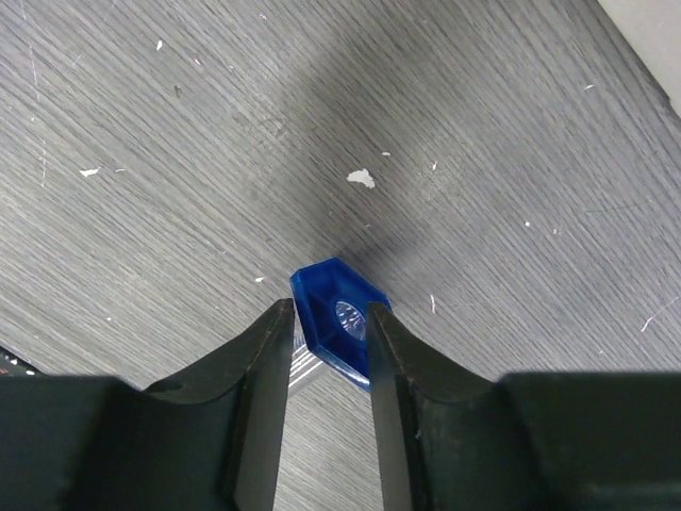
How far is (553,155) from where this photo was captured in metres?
0.151

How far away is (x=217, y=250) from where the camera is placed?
0.177 m

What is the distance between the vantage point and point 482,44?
0.135 meters

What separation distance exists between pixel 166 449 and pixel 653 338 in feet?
0.709

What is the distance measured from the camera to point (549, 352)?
193 mm

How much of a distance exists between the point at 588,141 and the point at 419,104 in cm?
6.2

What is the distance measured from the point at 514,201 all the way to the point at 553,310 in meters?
0.057

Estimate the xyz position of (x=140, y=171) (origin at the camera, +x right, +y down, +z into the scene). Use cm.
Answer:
(-7.5, -3.4, 16.2)

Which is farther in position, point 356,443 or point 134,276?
point 356,443

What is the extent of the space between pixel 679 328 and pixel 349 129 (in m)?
0.170

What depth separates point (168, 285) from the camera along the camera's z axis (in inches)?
7.34

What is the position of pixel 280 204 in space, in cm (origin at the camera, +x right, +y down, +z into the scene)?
(-2.1, -2.2, 16.5)

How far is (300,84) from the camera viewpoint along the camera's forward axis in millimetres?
144

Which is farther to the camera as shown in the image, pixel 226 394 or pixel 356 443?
pixel 356 443

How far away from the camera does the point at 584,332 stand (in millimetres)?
187

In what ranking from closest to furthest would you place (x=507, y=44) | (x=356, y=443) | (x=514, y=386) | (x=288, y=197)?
(x=514, y=386)
(x=507, y=44)
(x=288, y=197)
(x=356, y=443)

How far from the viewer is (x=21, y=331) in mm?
204

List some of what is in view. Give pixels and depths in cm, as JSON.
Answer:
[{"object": "test tube", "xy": [302, 366], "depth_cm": 20.5}]
